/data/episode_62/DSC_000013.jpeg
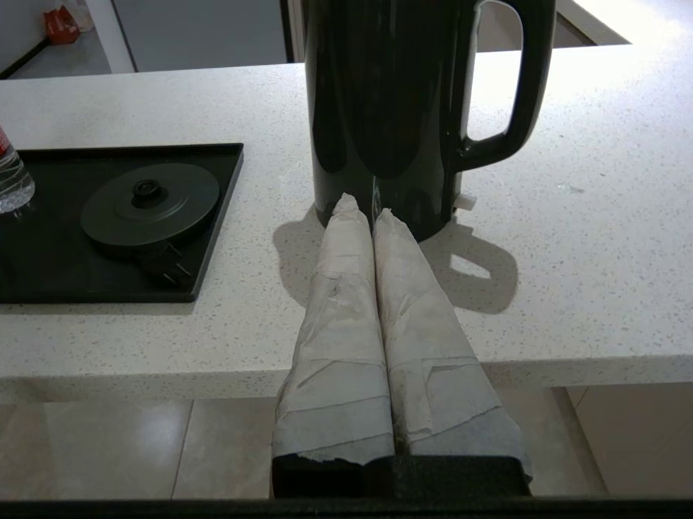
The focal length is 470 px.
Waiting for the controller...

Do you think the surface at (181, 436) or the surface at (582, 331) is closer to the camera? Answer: surface at (582, 331)
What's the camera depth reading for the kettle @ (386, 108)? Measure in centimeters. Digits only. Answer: 33.8
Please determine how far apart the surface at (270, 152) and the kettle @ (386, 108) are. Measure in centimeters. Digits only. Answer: 25.3
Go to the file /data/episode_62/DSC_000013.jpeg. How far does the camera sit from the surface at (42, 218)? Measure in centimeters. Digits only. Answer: 47.8
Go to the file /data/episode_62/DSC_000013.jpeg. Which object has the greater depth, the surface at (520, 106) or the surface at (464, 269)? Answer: surface at (464, 269)
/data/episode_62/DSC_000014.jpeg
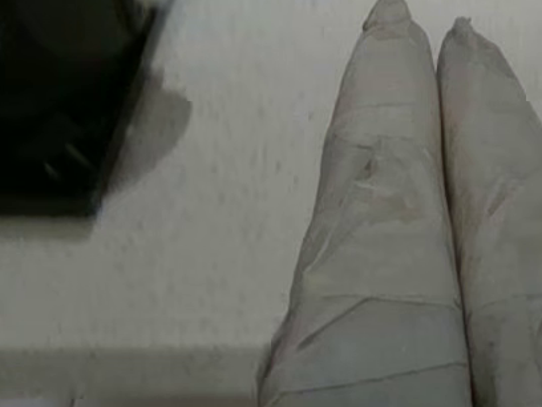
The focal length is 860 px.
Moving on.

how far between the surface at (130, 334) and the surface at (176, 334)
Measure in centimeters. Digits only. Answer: 1.9
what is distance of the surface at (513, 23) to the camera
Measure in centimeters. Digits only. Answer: 48.4
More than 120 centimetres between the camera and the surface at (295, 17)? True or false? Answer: False.
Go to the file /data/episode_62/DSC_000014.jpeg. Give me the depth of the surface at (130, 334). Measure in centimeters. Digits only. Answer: 37.3
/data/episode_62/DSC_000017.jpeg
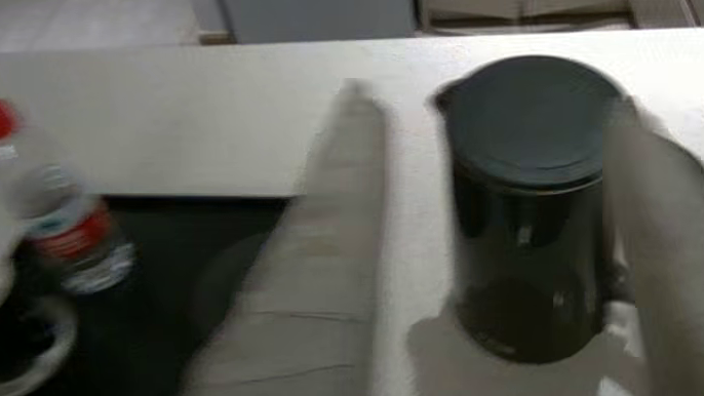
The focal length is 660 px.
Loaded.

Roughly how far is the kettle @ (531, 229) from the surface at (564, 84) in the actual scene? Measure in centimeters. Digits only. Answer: 10.0
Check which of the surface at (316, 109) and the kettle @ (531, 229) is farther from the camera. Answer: surface at (316, 109)
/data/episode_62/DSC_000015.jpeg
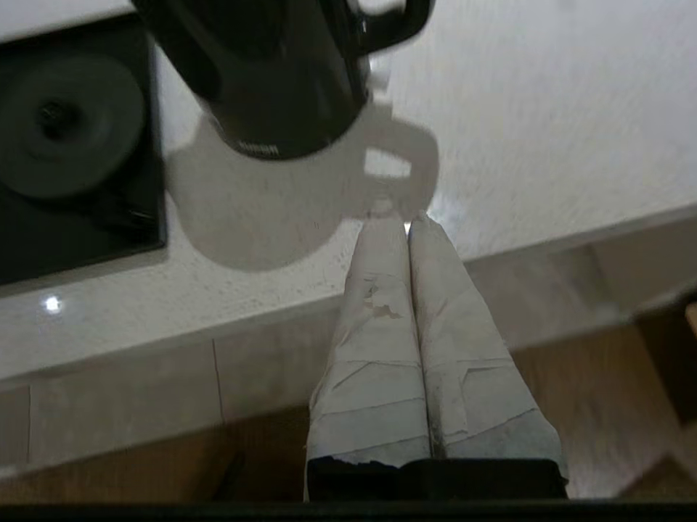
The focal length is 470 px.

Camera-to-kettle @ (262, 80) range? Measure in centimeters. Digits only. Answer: 29.0
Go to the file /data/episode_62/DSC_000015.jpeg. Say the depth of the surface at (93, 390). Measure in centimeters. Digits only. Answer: 121.7
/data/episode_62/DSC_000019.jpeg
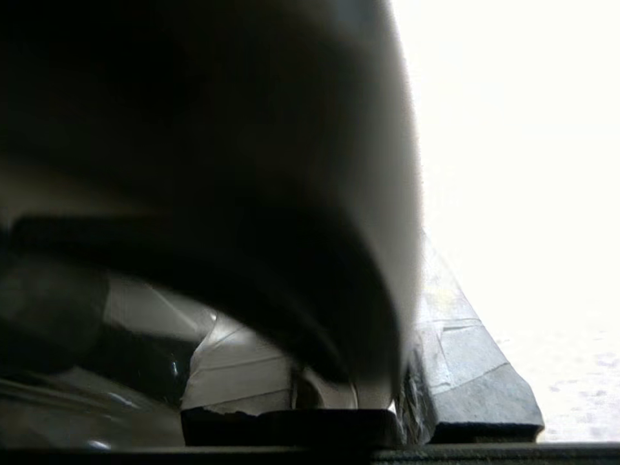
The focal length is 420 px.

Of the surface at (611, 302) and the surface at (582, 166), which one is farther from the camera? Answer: surface at (582, 166)
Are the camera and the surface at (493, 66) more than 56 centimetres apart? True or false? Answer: False.
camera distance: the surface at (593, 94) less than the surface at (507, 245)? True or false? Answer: False.
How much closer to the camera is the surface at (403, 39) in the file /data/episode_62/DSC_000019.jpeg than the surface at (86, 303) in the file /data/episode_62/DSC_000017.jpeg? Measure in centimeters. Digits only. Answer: 32.5
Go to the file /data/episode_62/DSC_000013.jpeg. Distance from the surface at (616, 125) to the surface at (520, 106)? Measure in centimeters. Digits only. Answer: 30.6
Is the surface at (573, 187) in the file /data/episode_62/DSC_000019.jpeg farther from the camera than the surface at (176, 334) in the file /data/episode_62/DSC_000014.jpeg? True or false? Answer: False.
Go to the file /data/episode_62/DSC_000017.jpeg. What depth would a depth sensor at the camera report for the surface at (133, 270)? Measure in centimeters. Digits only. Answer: 68.3
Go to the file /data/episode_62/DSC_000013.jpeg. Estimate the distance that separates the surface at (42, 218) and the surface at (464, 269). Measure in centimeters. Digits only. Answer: 43.1
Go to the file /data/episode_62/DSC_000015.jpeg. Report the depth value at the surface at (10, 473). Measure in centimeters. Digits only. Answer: 118.9
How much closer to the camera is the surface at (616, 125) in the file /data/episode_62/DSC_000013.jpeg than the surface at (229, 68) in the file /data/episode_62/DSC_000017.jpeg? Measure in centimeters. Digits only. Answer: 31.4
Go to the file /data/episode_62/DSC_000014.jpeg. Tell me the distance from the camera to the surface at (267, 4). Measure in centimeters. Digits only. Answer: 51.8
